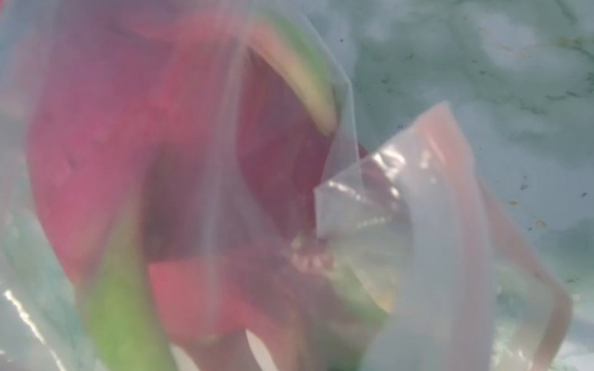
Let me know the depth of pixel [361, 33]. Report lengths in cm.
Somewhere near 17 centimetres.
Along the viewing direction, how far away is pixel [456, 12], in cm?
Roughly 16 centimetres from the viewpoint.
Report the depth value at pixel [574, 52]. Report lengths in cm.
It's roughly 14 centimetres from the lens.
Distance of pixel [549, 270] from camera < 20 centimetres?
yes
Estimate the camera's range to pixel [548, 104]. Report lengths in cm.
It's 14 centimetres away.
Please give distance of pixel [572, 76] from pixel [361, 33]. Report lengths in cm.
About 9 centimetres.
